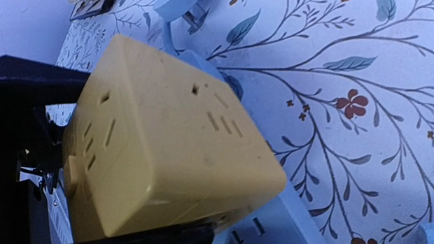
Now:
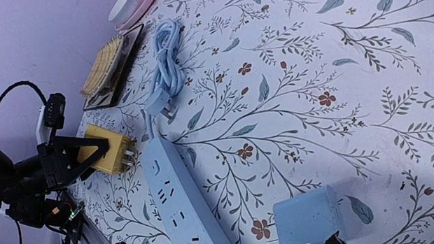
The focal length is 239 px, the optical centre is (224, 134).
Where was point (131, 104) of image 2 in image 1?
[131, 7]
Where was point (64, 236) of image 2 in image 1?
[39, 178]
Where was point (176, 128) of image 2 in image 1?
[203, 40]
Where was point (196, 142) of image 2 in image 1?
[244, 68]
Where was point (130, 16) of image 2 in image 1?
out of view
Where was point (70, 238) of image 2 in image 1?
[45, 184]
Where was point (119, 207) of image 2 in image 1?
hidden
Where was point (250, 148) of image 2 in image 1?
[363, 101]
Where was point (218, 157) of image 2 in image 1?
[290, 103]
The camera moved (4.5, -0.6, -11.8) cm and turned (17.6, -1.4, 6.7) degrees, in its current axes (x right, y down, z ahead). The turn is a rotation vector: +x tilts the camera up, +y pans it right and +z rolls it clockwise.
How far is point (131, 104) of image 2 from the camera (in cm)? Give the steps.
In image 1: (131, 7)
Lens distortion: too large to triangulate
Estimated depth: about 41.2 cm
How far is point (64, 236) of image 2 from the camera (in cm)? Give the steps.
In image 1: (39, 178)
Lens distortion: too large to triangulate
Estimated depth: about 47.2 cm
